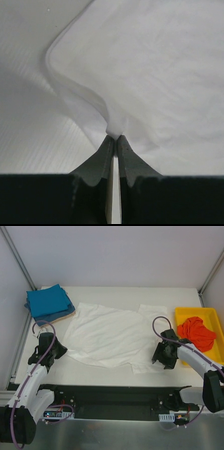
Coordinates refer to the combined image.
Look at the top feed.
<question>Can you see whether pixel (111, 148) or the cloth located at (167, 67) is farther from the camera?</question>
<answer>The cloth located at (167, 67).</answer>
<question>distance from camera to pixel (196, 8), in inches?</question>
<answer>About 9.7 inches.</answer>
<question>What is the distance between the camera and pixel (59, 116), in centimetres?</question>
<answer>About 20.0 centimetres.</answer>
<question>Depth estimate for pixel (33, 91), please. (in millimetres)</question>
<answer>About 184 millimetres.</answer>
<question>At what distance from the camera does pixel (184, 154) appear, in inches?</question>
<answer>About 11.4 inches.</answer>
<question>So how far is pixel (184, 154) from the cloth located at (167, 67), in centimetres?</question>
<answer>About 13.1 centimetres.</answer>
